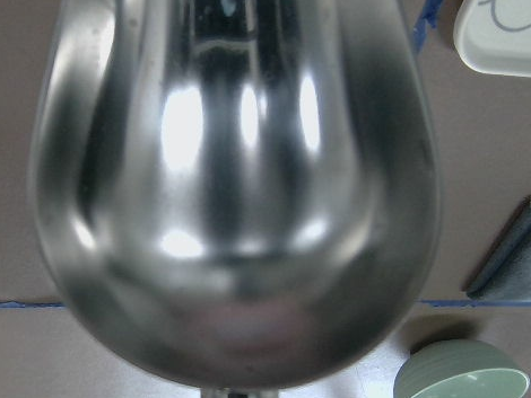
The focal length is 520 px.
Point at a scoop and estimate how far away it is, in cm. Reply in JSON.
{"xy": [233, 174], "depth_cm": 11.5}
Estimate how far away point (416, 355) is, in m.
0.54
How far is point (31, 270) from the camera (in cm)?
41.4
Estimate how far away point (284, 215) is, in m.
0.12
